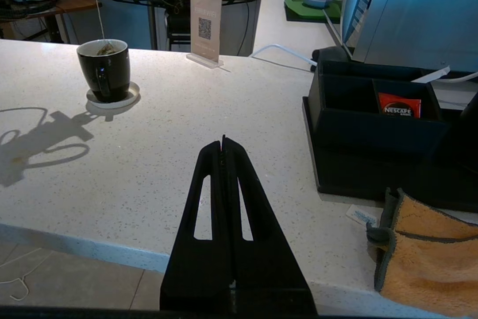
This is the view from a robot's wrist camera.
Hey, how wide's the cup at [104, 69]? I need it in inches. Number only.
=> 3.3
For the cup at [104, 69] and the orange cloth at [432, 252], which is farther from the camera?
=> cup
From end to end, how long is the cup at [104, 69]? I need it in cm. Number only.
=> 11.7
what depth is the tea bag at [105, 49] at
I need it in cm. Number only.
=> 52.0
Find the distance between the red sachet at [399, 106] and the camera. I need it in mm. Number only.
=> 443
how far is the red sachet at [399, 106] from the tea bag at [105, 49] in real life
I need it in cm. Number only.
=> 50.5
